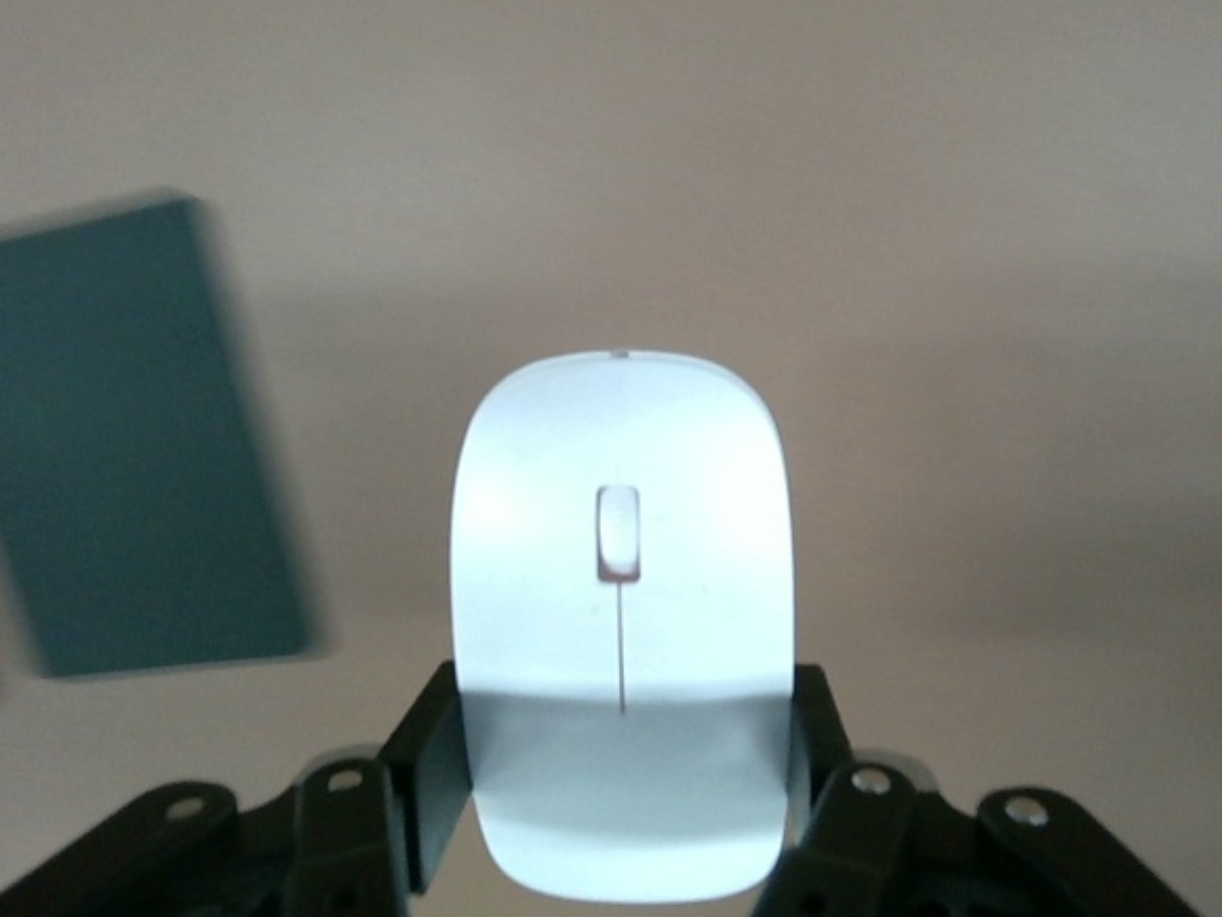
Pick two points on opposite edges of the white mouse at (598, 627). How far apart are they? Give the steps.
True size ≈ 6.0 cm
Edge pixels: (454, 627), (793, 627)
Size in pixels = 793 - 454 = 339 px
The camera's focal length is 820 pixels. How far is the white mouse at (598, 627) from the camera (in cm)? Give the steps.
Distance from the camera = focal length * true size / size in pixels = 820 * 6.0 / 339 = 14.5 cm
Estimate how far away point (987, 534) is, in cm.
30.7
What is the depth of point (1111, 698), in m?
0.313
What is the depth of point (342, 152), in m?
0.315
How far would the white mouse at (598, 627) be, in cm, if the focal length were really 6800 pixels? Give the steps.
Distance from the camera = focal length * true size / size in pixels = 6800 * 6.0 / 339 = 120.4 cm
